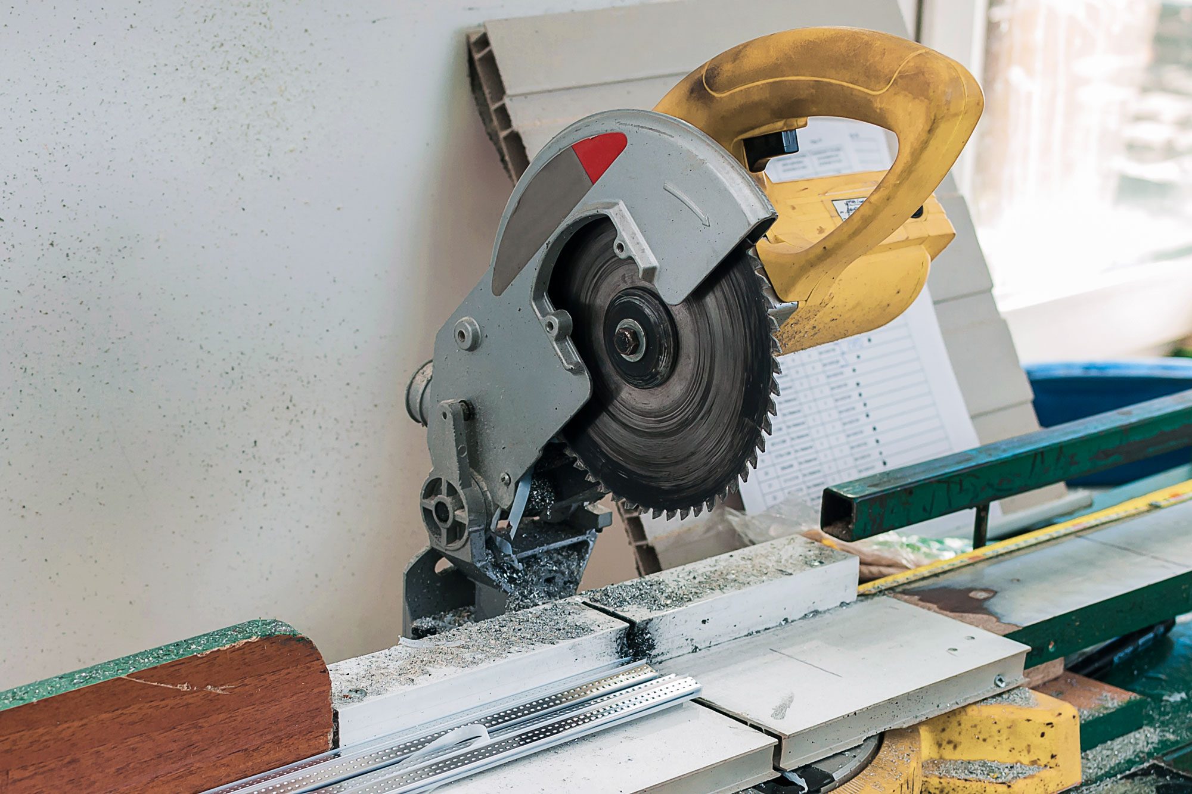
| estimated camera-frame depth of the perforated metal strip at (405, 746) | 1.16 m |
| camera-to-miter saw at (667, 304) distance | 1.21 m |
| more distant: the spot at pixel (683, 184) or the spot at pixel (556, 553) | the spot at pixel (556, 553) |
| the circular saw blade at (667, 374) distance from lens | 1.23 m |
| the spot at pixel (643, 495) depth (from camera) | 1.27 m |
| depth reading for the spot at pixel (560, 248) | 1.27 m |
